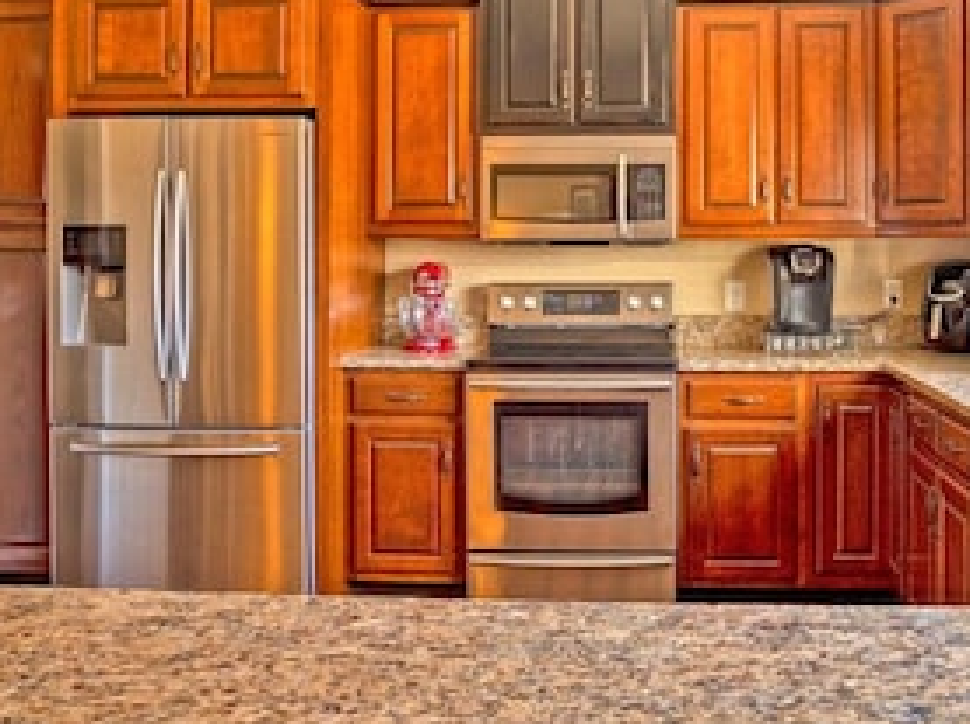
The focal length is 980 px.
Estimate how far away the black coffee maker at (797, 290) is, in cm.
379.5
